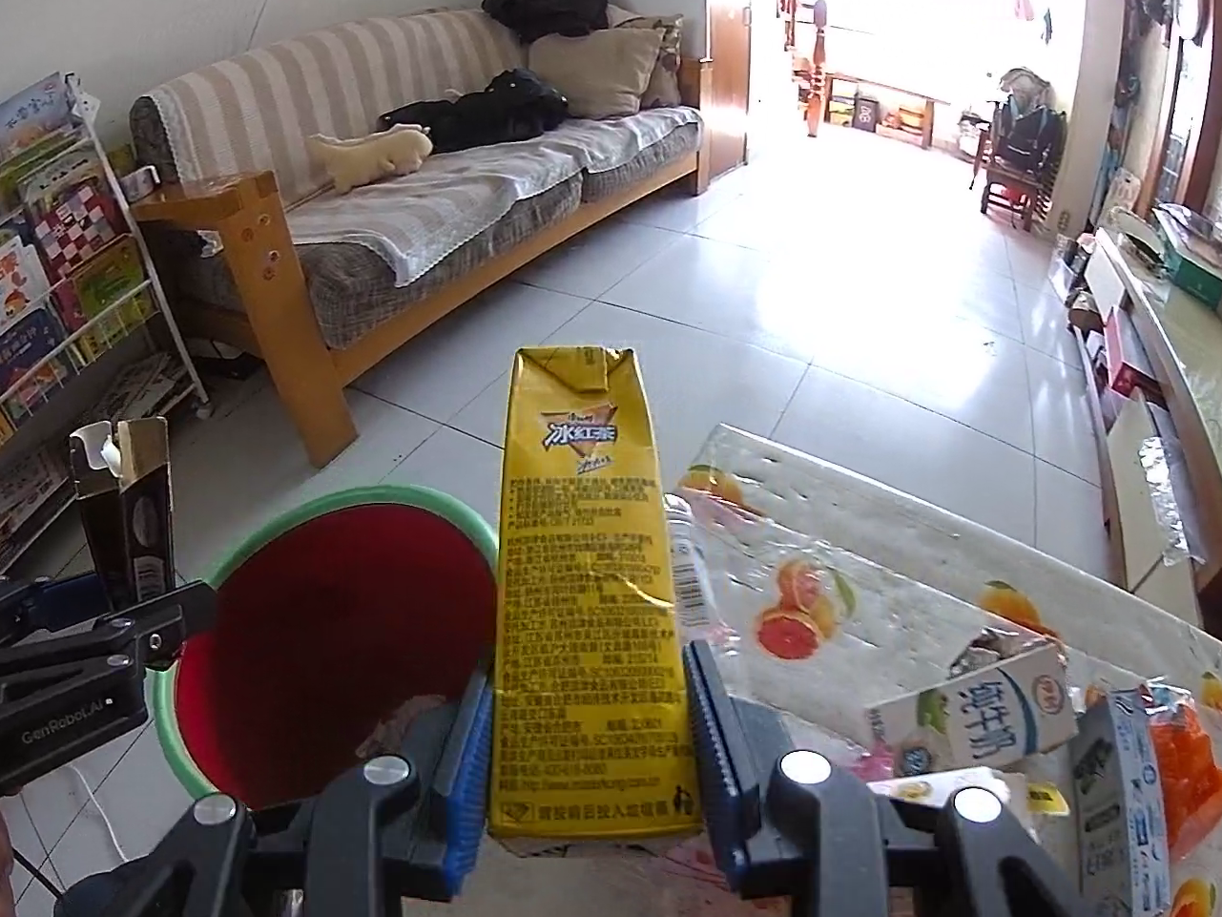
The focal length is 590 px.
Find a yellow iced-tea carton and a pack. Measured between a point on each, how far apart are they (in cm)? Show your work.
Yellow iced-tea carton: at (591, 600), depth: about 11.3 cm
Pack: at (130, 513), depth: about 14.9 cm
Difference in the image plane: about 15.4 cm
Depth difference = 14.9 - 11.3 = 3.6 cm
Total distance = sqrt(difference in the image plane^2 + depth difference^2) = sqrt(15.4^2 + 3.6^2) = 15.8 cm
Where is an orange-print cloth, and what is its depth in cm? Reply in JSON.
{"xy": [875, 581], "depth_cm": 36.0}
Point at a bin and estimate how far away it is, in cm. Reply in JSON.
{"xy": [332, 634], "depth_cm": 43.9}
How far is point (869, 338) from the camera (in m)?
1.384
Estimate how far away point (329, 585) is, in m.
0.420
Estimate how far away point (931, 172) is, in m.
2.775
